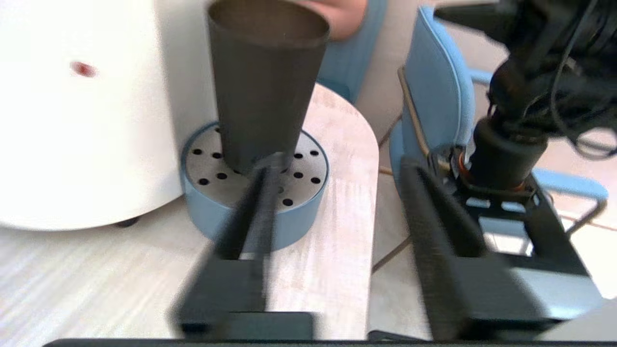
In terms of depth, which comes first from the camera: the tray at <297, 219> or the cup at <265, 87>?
cup

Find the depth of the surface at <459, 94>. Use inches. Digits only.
25.1

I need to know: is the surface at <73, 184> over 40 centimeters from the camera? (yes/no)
No

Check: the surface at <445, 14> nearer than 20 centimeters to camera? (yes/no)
No

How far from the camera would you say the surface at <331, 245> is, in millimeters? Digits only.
288

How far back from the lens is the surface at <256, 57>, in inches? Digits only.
6.9

